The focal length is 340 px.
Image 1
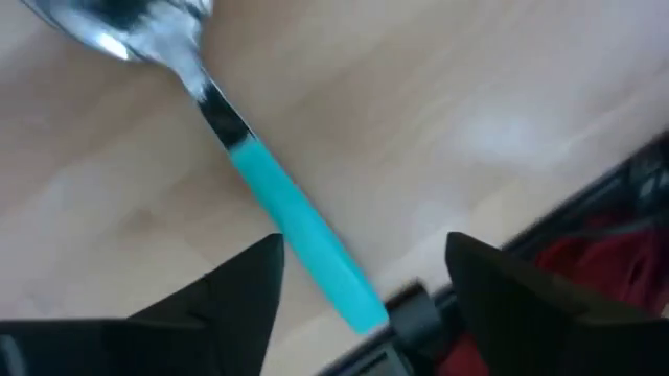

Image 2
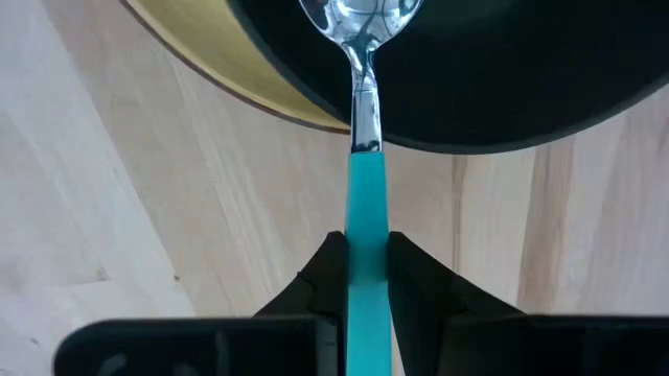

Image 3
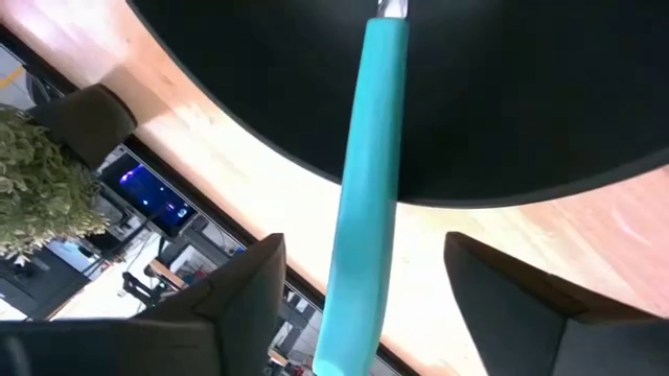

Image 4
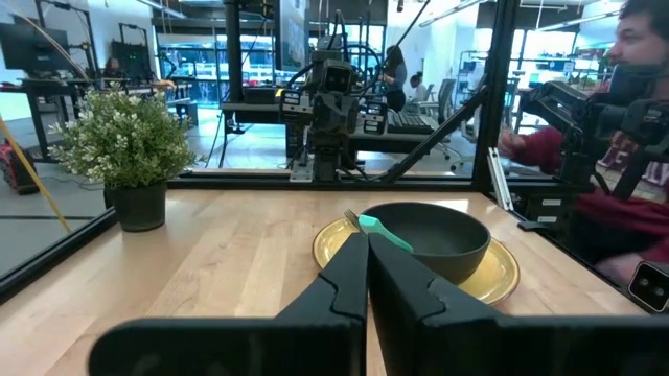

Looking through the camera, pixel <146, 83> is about 157.1 inches away.
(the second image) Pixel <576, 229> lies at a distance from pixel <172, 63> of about 10.0 inches.
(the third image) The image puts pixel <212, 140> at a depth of 13.1 inches.
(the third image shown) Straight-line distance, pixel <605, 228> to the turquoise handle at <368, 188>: 5.9 inches.
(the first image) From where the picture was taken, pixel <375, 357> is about 7.7 inches away.
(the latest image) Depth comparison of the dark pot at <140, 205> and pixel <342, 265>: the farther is the dark pot at <140, 205>.
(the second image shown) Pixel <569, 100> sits 3.8 inches from the camera.
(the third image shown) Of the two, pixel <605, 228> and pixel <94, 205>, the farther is pixel <94, 205>.
